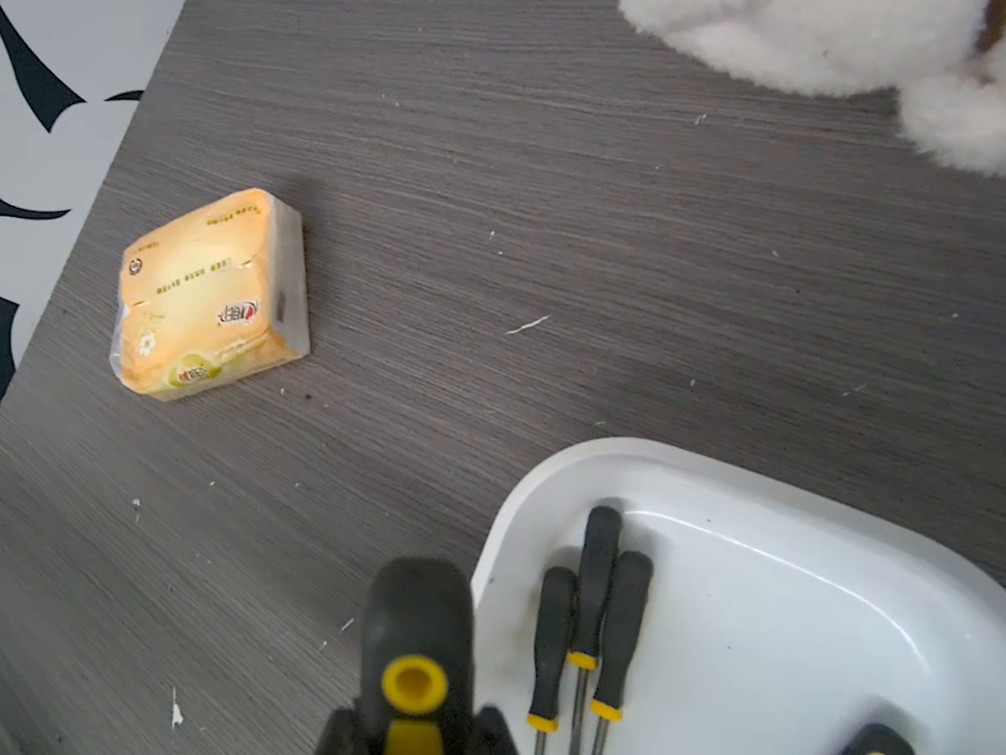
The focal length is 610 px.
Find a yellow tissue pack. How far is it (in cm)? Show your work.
Position in the image: (209, 294)
Endpoints: (181, 217), (235, 379)
Size in the image = √((235 − 181)² + (379 − 217)²) = 171 px
Actual size ≈ 11.1 cm
Depth = focal length × actual size / size in the image = 610 × 11.1 / 171 = 39.6 cm
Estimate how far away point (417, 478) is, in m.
0.325
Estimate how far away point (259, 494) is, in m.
0.374
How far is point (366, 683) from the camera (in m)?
0.077
